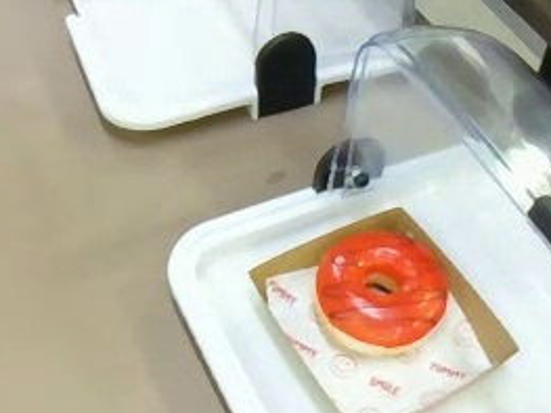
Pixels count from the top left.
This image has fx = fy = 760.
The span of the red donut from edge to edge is 8.7 cm.
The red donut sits 50.9 cm from the camera.
